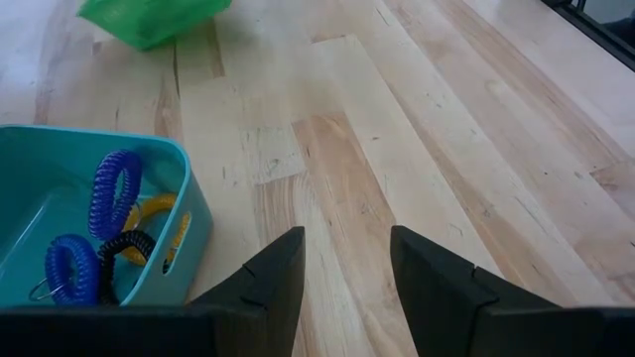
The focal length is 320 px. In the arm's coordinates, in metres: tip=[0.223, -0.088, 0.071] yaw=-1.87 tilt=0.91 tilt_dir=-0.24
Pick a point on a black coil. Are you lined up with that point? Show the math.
Black coil: at (131, 238)
Where the gripper would land if lowered vertically: (350, 296)
Gap right in the picture ~ -0.125 m
Gap up in the picture ~ 0.027 m
Picture right, in the arm's axes = (cos(yaw), sin(yaw)) = (cos(-1.87), sin(-1.87)) = (-0.295, -0.956)
Picture up, in the arm's axes = (-sin(yaw), cos(yaw)) = (0.956, -0.295)
Move = gap right * picture right + gap up * picture up = -0.125 * (-0.295, -0.956) + 0.027 * (0.956, -0.295) = (0.063, 0.112) m
New position = tip + move = (0.223, -0.088) + (0.063, 0.112) = (0.286, 0.024) m
Distance to move = sqrt(0.063**2 + 0.112**2) = 0.129 m
Lined up (within 0.02 m)? 0.129 >= 0.02, so no
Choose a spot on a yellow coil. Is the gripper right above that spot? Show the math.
Yellow coil: at (160, 203)
Where the gripper would land if lowered vertically: (350, 296)
Gap right in the picture ~ -0.125 m
Gap up in the picture ~ 0.059 m
Picture right, in the arm's axes = (cos(yaw), sin(yaw)) = (cos(-1.87), sin(-1.87)) = (-0.295, -0.956)
Picture up, in the arm's axes = (-sin(yaw), cos(yaw)) = (0.956, -0.295)
Move = gap right * picture right + gap up * picture up = -0.125 * (-0.295, -0.956) + 0.059 * (0.956, -0.295) = (0.093, 0.102) m
New position = tip + move = (0.223, -0.088) + (0.093, 0.102) = (0.316, 0.014) m
Distance to move = sqrt(0.093**2 + 0.102**2) = 0.138 m
Lined up (within 0.02 m)? 0.138 >= 0.02, so no
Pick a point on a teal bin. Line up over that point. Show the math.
Teal bin: at (52, 158)
Where the gripper would land if lowered vertically: (350, 296)
Gap right in the picture ~ -0.193 m
Gap up in the picture ~ 0.083 m
Picture right, in the arm's axes = (cos(yaw), sin(yaw)) = (cos(-1.87), sin(-1.87)) = (-0.295, -0.956)
Picture up, in the arm's axes = (-sin(yaw), cos(yaw)) = (0.956, -0.295)
Move = gap right * picture right + gap up * picture up = -0.193 * (-0.295, -0.956) + 0.083 * (0.956, -0.295) = (0.136, 0.160) m
New position = tip + move = (0.223, -0.088) + (0.136, 0.160) = (0.359, 0.072) m
Distance to move = sqrt(0.136**2 + 0.160**2) = 0.210 m
Lined up before the move (within 0.02 m)? 0.210 >= 0.02, so no
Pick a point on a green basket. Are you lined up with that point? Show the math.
Green basket: at (142, 21)
Where the gripper would land if lowered vertically: (350, 296)
Gap right in the picture ~ -0.178 m
Gap up in the picture ~ 0.235 m
Picture right, in the arm's axes = (cos(yaw), sin(yaw)) = (cos(-1.87), sin(-1.87)) = (-0.295, -0.956)
Picture up, in the arm's axes = (-sin(yaw), cos(yaw)) = (0.956, -0.295)
Move = gap right * picture right + gap up * picture up = -0.178 * (-0.295, -0.956) + 0.235 * (0.956, -0.295) = (0.277, 0.101) m
New position = tip + move = (0.223, -0.088) + (0.277, 0.101) = (0.500, 0.013) m
Distance to move = sqrt(0.277**2 + 0.101**2) = 0.295 m
Lined up (within 0.02 m)? 0.295 >= 0.02, so no
